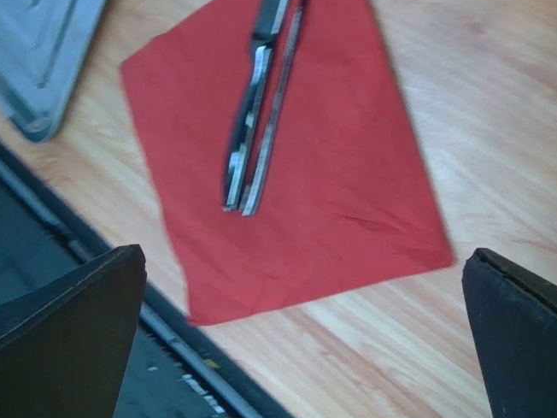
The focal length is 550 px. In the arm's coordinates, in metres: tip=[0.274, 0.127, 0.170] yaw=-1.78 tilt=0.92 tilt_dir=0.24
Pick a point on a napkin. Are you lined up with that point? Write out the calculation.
Napkin: at (316, 200)
Where the gripper would land, going straight down: (459, 206)
Offset right in the image ~ -0.086 m
Offset up in the image ~ 0.000 m
Image right, in the arm's axes = (cos(yaw), sin(yaw)) = (cos(-1.78), sin(-1.78)) = (-0.208, -0.978)
Image up, in the arm's axes = (-sin(yaw), cos(yaw)) = (0.978, -0.208)
Move = offset right * image right + offset up * image up = -0.086 * (-0.208, -0.978) + 0.000 * (0.978, -0.208) = (0.018, 0.084) m
New position = tip + move = (0.274, 0.127) + (0.018, 0.084) = (0.292, 0.211) m
Length of the move = sqrt(0.018**2 + 0.084**2) = 0.086 m
Lined up (within 0.02 m)? 0.086 >= 0.02, so no
